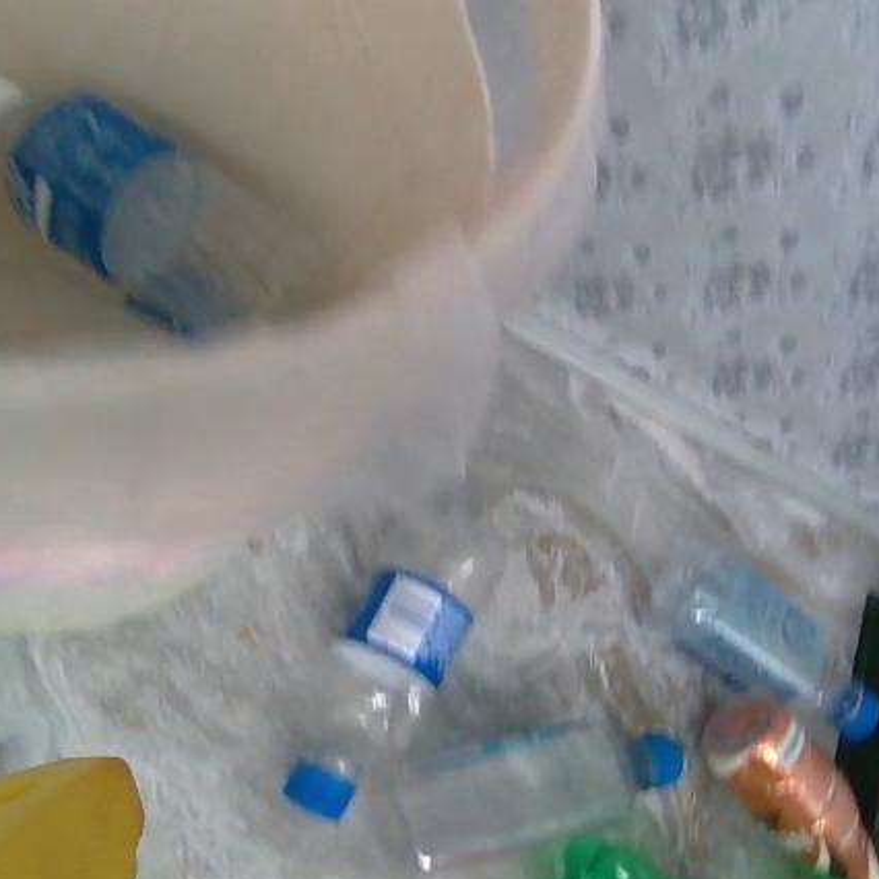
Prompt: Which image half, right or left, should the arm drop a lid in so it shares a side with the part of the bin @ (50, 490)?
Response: Left

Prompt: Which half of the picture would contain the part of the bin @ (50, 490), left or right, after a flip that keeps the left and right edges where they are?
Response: Left

